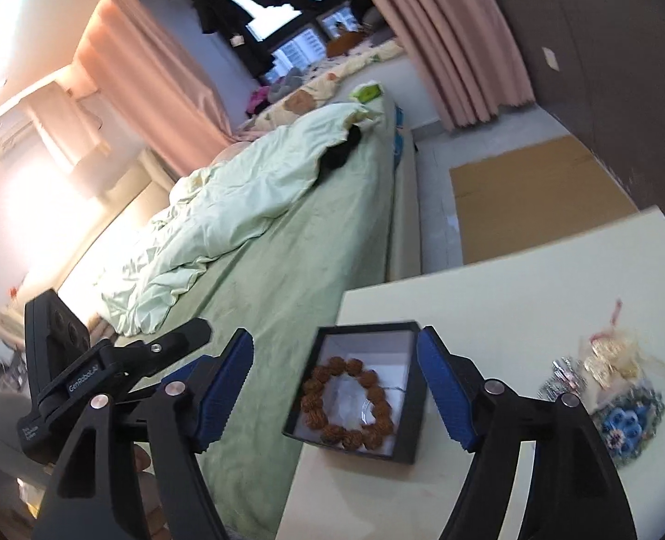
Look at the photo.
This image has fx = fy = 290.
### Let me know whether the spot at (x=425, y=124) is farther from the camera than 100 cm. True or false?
true

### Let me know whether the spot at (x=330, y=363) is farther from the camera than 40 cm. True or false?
false

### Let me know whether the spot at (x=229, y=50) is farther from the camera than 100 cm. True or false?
true

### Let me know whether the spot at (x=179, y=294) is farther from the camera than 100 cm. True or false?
false

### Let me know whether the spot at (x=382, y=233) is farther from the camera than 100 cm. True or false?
false

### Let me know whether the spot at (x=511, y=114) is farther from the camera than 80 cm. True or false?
true

